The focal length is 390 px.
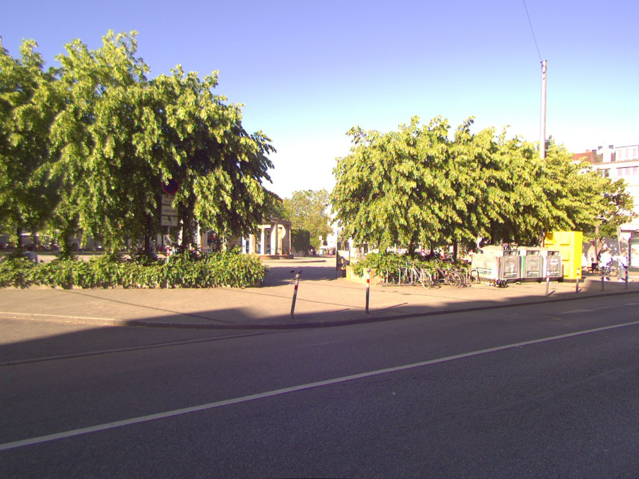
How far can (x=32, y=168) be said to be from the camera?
11469 mm

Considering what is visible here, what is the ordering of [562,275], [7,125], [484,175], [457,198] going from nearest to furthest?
[7,125] < [457,198] < [484,175] < [562,275]

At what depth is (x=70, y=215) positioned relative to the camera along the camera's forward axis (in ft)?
40.3

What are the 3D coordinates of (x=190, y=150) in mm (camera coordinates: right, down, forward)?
(-4186, -2787, 12729)

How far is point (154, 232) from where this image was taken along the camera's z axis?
52.9 feet

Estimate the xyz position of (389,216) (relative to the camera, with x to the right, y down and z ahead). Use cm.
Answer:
(288, -91, 1615)

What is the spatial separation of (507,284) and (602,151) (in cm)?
7400

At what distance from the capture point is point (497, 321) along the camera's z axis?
8.36 meters

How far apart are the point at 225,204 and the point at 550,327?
31.1 feet

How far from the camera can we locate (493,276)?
1686 cm

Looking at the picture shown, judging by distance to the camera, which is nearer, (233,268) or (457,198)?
(233,268)

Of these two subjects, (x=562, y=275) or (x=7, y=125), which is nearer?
(x=7, y=125)

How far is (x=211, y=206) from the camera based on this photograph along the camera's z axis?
44.2ft

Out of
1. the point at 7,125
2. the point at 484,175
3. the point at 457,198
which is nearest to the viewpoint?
the point at 7,125

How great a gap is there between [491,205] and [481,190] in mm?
795

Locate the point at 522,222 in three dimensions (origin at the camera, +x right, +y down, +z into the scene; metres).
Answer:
(10.41, -0.82, 20.29)

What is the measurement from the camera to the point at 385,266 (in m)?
15.9

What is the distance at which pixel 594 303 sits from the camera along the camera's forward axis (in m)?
11.5

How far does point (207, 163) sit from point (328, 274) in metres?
7.98

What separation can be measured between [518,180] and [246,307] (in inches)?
595

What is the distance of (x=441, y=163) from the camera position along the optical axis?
16.7 m

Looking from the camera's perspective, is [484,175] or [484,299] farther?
[484,175]

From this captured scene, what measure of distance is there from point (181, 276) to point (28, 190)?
517 cm
